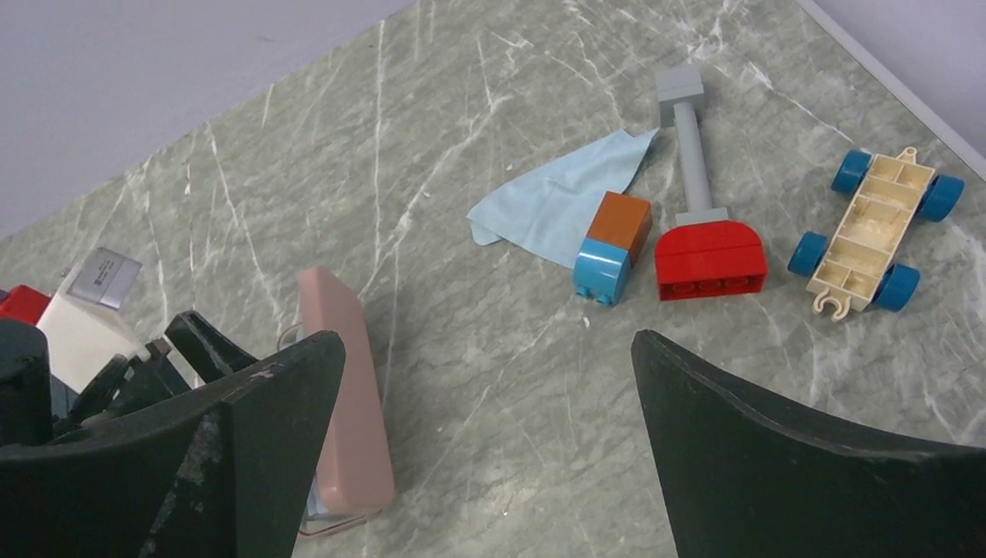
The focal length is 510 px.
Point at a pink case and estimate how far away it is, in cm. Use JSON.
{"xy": [354, 473], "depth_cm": 29.8}
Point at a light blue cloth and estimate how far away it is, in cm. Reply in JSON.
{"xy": [535, 212], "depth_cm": 39.7}
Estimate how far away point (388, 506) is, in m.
0.350
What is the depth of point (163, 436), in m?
0.074
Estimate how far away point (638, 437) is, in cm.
31.7
